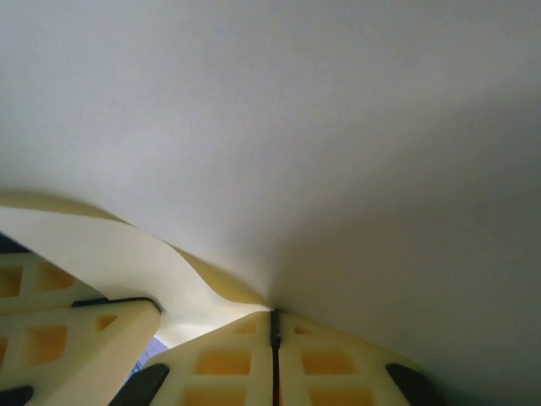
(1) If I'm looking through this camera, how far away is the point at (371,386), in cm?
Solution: 5.6 centimetres
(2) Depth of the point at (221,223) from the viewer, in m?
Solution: 0.079 metres
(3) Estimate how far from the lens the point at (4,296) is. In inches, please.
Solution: 3.8 inches
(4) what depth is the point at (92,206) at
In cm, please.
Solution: 8.6 centimetres
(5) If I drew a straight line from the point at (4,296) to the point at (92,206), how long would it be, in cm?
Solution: 4.2 centimetres
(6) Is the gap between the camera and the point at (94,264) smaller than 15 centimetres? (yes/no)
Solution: yes
